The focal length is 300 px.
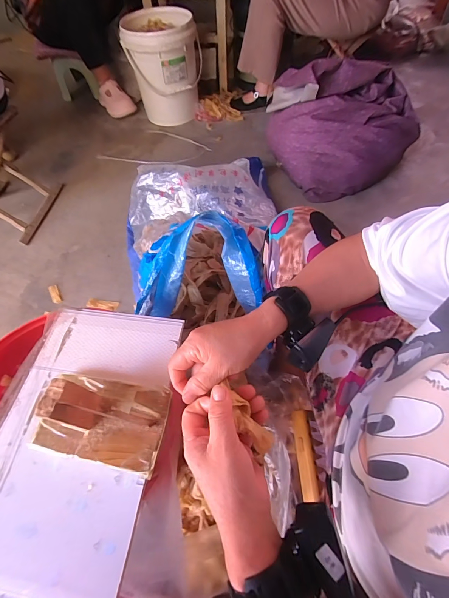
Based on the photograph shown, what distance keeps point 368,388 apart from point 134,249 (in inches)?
30.19

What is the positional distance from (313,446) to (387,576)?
23.1 cm

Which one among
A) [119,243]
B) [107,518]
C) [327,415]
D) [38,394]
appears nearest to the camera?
[107,518]

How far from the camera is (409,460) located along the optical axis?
28.4 cm

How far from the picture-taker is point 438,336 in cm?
31.2

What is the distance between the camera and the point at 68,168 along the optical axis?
1218 mm

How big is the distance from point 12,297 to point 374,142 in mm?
1254

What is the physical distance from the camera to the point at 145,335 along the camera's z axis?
42.5 centimetres

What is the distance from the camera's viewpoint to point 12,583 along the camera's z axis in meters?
0.295

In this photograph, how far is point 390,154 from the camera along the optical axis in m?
1.036

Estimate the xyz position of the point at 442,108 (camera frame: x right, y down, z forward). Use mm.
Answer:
(1002, -875, 1364)

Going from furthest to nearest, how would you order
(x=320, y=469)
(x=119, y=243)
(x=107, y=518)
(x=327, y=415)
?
(x=119, y=243) → (x=320, y=469) → (x=327, y=415) → (x=107, y=518)

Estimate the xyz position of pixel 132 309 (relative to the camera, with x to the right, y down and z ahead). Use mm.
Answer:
(-265, 29, 865)

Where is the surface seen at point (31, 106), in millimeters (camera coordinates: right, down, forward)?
(-963, -963, 1473)

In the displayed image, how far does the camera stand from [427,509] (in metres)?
0.256

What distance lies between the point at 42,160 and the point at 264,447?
1392 millimetres

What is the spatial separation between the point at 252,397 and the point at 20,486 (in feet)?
0.907

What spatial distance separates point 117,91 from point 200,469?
63.89 inches

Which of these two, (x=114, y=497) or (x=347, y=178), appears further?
(x=347, y=178)

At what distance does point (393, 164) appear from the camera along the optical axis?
3.483 feet

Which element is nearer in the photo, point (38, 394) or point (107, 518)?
point (107, 518)

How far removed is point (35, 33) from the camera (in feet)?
4.022

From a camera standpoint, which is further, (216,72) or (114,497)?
(216,72)
